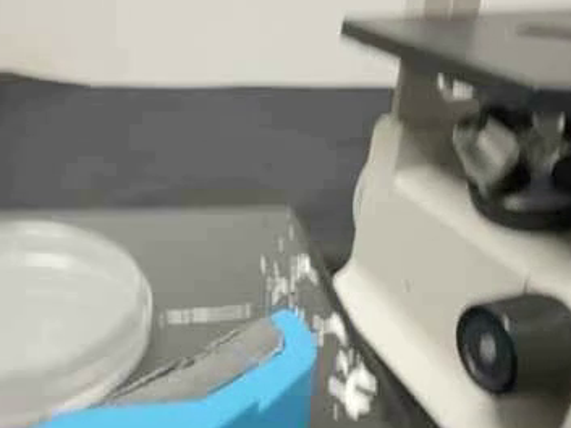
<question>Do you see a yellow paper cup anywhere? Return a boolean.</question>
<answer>false</answer>
<question>What's the distance from my viewpoint to the microscope @ (547, 322)? Use mm. Leave out the unit. Not visible? Then just say None.</question>
<answer>315</answer>
